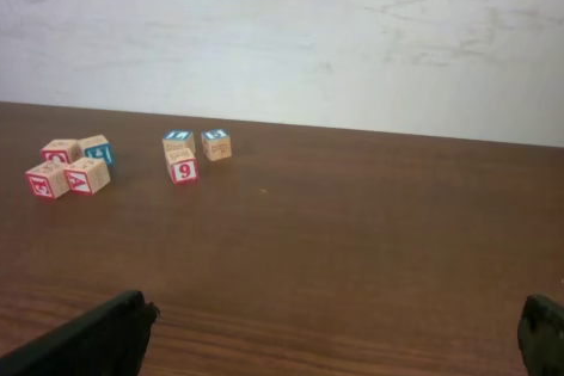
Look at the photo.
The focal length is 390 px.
Quick sanity check: is the beige block seen at (47, 182) closer than 20 centimeters to the end effector tips? Yes or no?
Answer:
No
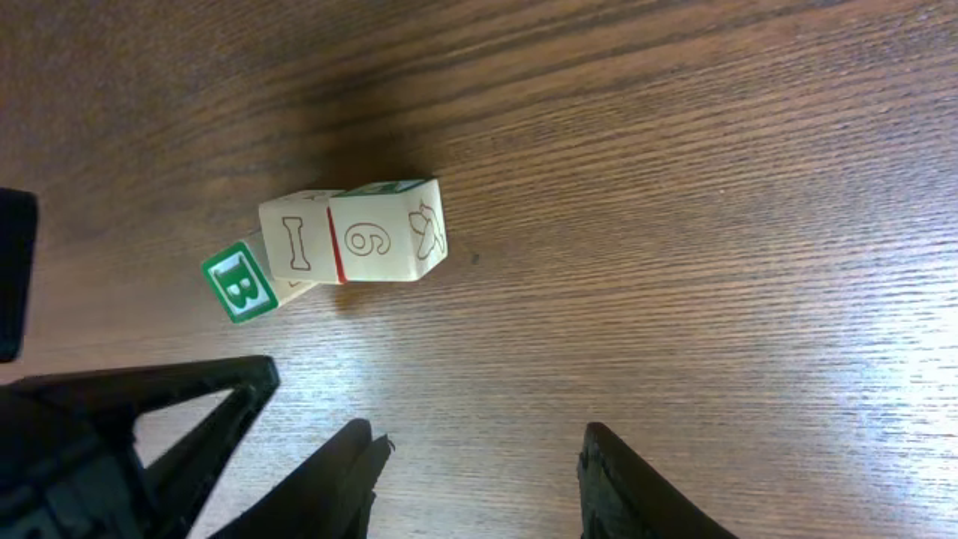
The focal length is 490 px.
Quick sanity check: is the pale block seen at (386, 214) closer than 5 centimeters to the end effector tips? Yes or no?
Answer:
No
